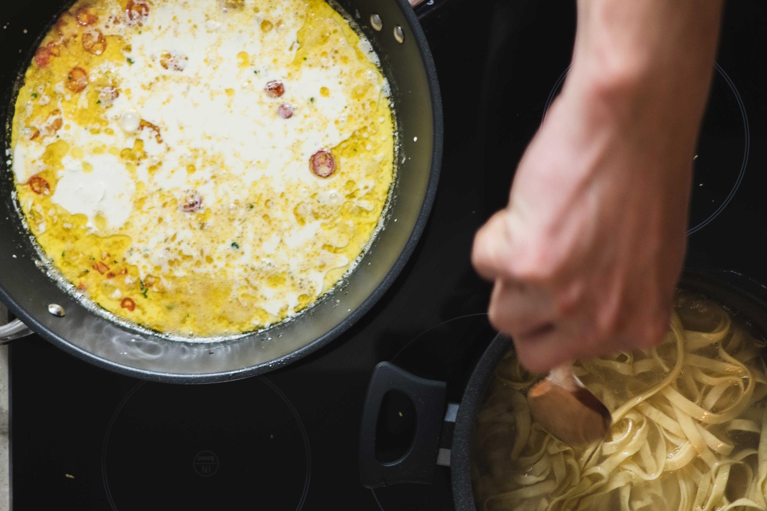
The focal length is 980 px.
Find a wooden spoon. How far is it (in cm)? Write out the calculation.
Position in the image: (568, 408)
Edge pixels: (538, 382), (601, 438)
Apparent size = √((601 - 538)² + (438 - 382)²) = 84 px
Actual size ≈ 5.2 cm
Distance = focal length × actual size / apparent size = 980 × 5.2 / 84 = 60.7 cm
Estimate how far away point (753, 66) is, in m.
0.69
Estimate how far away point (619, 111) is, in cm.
33.8
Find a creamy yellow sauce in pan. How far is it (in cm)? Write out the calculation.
Position in the image: (202, 144)
Edge pixels: (22, 89), (383, 200)
Apparent size = √((383 - 22)² + (200 - 89)²) = 378 px
Actual size ≈ 27.0 cm
Distance = focal length × actual size / apparent size = 980 × 27.0 / 378 = 70.0 cm
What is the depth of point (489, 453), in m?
0.63
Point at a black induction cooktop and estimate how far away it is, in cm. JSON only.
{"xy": [299, 422], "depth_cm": 69.4}
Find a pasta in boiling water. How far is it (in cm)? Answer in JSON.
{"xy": [644, 474], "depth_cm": 63.4}
